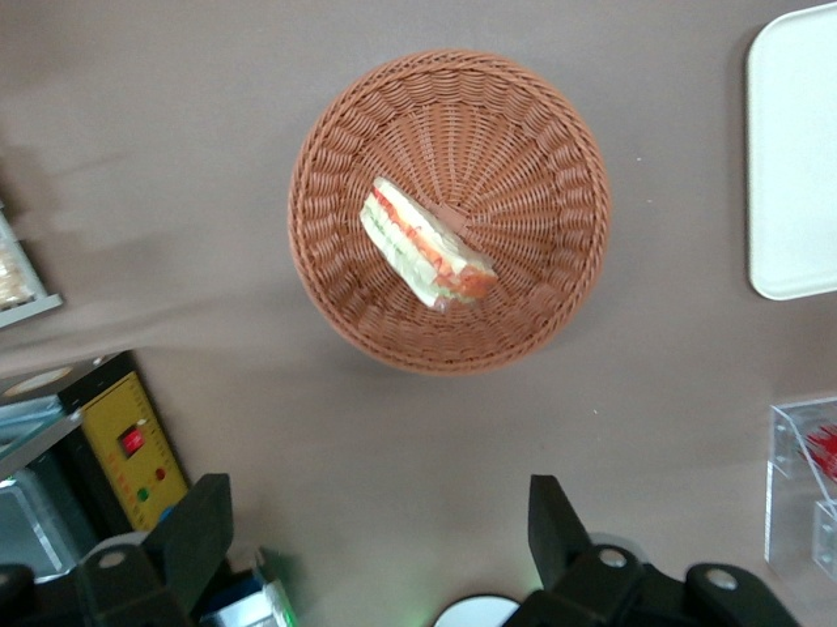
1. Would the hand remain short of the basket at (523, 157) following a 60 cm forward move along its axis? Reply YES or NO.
NO
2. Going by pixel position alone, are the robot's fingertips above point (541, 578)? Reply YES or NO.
YES.
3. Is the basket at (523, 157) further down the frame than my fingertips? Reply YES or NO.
NO.
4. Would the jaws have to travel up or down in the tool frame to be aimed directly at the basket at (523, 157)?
Go up.
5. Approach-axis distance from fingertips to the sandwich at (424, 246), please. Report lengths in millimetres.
Around 267 mm to go.
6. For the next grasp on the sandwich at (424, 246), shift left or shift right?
Right, that's it.
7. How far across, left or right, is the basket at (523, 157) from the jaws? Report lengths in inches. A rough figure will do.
4 in to the right, approximately.
